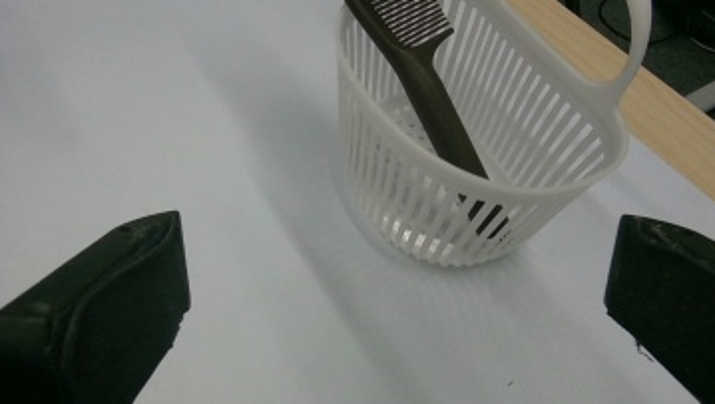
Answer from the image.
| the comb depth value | 20.5 cm |
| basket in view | 1 |
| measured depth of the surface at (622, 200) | 26.8 cm |
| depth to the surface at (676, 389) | 21.4 cm |
